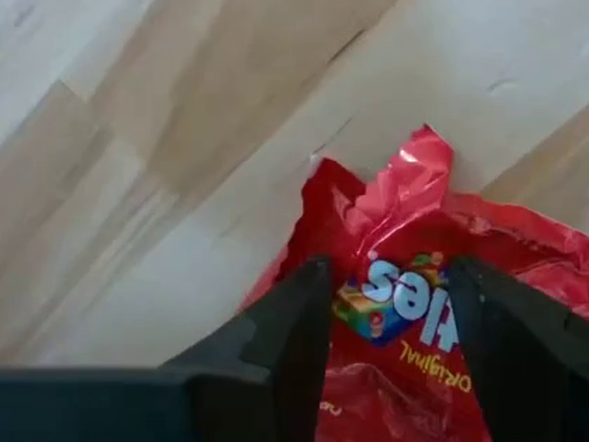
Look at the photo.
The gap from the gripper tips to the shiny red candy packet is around 2 centimetres.
